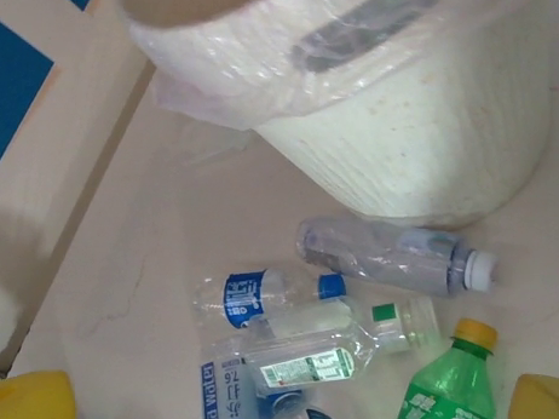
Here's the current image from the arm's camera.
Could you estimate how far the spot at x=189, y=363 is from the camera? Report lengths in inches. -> 20.7 inches, roughly.
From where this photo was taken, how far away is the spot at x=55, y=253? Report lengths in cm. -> The spot at x=55, y=253 sits about 81.1 centimeters away.
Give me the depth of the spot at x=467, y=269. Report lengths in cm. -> It's roughly 36.6 centimeters from the lens.
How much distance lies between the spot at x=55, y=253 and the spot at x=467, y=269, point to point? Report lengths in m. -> approx 0.692 meters
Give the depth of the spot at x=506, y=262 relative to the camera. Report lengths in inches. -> The spot at x=506, y=262 sits about 15.5 inches away.
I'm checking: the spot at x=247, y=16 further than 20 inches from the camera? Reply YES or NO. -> NO
